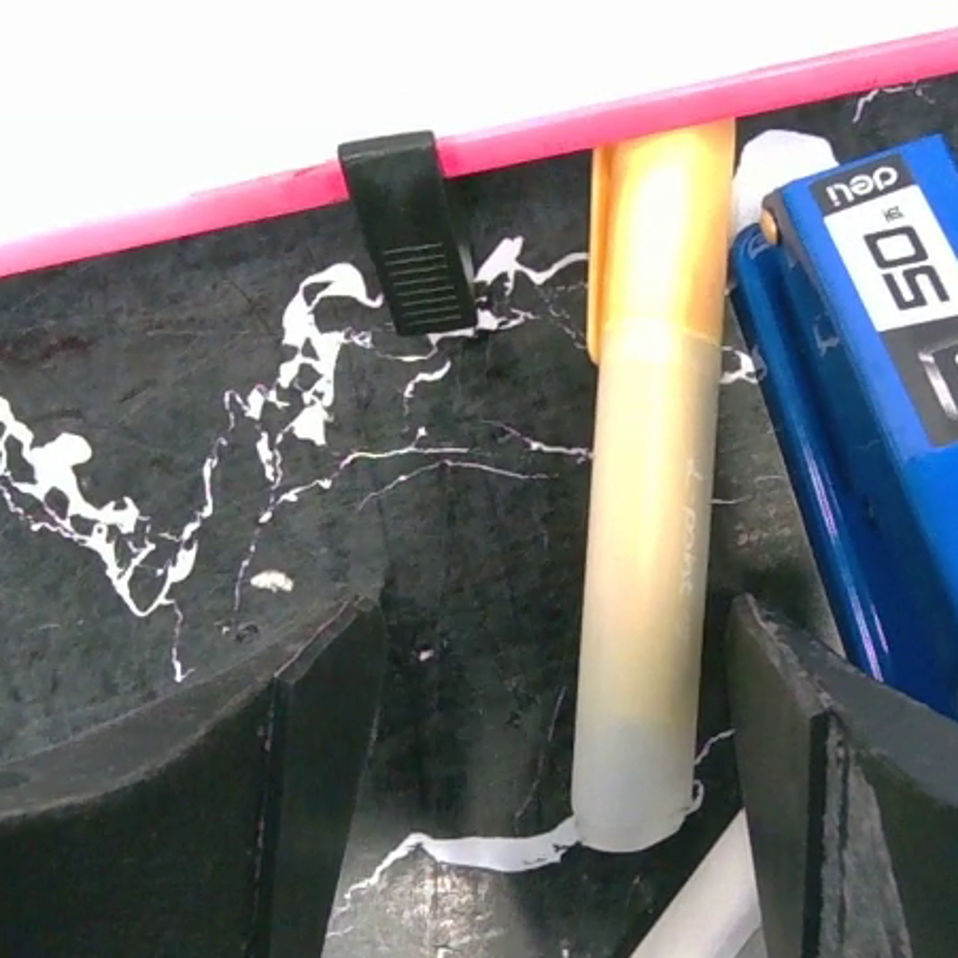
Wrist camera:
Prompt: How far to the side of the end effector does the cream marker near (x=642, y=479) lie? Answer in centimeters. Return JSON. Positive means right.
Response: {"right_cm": 1.5}

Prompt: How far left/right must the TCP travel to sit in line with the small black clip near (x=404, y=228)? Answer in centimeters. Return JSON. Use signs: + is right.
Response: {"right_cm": -1.9}

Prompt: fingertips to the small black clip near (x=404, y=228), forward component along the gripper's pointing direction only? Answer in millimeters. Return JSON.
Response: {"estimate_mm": 31}

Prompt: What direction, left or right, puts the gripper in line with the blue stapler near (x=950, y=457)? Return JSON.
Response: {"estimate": "right"}

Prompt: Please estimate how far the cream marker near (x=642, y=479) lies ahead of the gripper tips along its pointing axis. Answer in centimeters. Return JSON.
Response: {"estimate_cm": 1.2}

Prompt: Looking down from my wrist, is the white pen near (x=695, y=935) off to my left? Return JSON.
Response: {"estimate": false}

